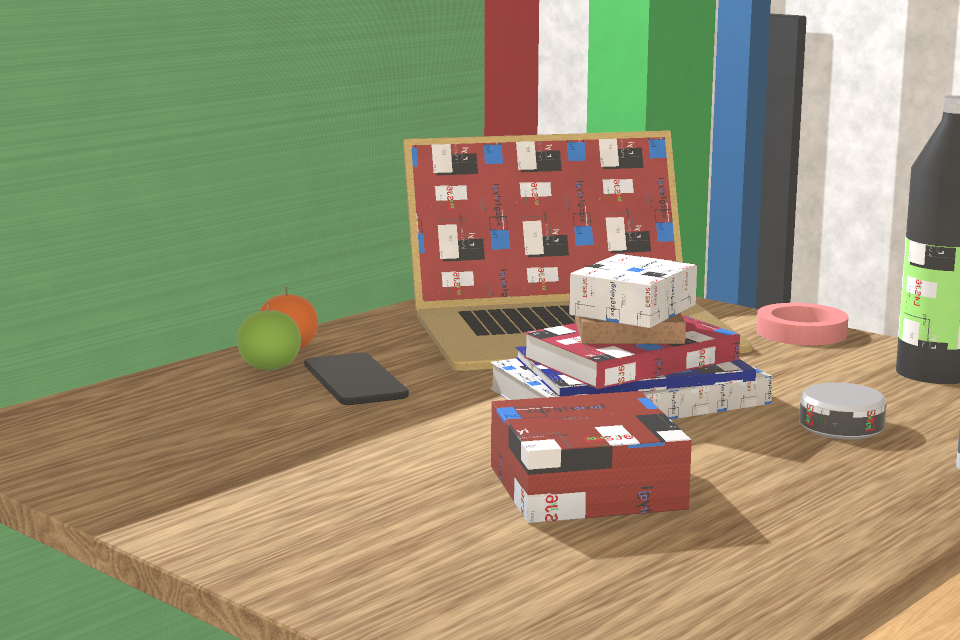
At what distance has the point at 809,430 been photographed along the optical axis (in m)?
1.582

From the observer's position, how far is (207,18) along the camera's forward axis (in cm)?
191.0

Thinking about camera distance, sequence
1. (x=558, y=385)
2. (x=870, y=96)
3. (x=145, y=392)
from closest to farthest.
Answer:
(x=558, y=385) < (x=145, y=392) < (x=870, y=96)

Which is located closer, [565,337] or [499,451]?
[499,451]

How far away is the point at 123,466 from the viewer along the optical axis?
1485 mm

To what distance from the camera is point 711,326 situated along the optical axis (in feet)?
5.569

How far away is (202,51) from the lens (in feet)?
6.278

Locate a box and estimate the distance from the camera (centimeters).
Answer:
(589, 456), 135.0 centimeters

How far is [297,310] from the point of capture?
1823 mm

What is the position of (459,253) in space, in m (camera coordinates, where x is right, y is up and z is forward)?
(-0.026, 0.085, 2.013)

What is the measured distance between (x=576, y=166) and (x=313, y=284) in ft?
1.273

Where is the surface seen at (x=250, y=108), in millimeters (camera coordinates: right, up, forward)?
(-290, 267, 1985)

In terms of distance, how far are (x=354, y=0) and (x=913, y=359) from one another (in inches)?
34.13

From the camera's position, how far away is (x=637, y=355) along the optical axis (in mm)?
1596

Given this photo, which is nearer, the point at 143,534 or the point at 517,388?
the point at 143,534

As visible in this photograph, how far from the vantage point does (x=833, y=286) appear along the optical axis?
4432mm

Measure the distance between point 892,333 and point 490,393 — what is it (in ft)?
9.378

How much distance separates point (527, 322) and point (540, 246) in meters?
0.146
